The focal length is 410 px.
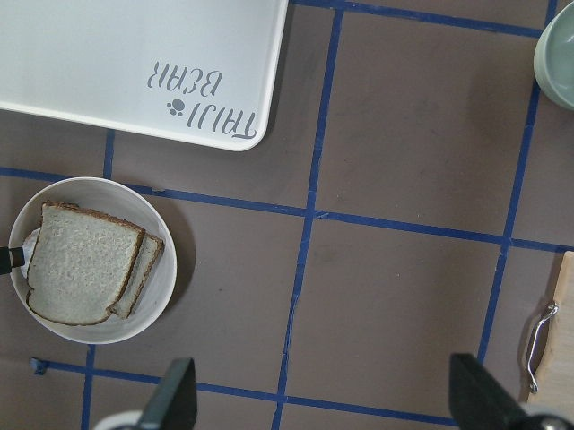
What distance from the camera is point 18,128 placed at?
0.492 m

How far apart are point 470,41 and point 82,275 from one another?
0.517 meters

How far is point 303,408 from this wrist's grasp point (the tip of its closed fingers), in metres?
0.412

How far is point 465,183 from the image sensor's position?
0.487 metres

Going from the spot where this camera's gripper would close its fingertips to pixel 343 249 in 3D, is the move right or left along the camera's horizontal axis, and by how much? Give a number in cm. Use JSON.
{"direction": "right", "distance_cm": 5.0}

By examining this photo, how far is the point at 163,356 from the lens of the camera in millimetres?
521

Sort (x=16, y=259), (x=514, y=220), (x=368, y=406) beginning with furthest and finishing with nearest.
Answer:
(x=368, y=406) → (x=514, y=220) → (x=16, y=259)

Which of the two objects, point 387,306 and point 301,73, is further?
point 387,306

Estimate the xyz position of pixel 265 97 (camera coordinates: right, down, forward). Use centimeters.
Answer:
(-3.0, -13.2, 47.5)

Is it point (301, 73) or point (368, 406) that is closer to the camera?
point (301, 73)

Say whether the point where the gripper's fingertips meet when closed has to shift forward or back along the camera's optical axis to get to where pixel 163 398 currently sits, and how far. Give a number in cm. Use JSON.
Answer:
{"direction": "back", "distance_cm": 4.2}

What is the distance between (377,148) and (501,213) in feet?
0.550

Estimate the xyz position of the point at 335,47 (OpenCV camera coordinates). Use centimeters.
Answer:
(5.0, -18.7, 47.2)

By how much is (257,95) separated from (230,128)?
0.049m

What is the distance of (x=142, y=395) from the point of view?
528mm

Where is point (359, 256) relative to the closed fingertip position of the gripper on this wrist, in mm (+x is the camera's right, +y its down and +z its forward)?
(70, -6, 341)

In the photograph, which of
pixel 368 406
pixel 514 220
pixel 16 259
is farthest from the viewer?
pixel 368 406

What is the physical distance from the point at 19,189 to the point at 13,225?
0.151ft

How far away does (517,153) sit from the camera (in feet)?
1.579

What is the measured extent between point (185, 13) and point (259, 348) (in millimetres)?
407

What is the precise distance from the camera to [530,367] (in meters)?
0.510

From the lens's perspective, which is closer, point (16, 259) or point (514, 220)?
point (16, 259)

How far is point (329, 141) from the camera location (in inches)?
19.08

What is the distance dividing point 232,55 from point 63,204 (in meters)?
0.255

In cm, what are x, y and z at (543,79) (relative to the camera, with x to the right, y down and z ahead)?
(26.6, -14.2, 43.8)

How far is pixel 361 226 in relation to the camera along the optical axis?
496 mm

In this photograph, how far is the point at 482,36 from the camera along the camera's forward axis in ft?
1.532
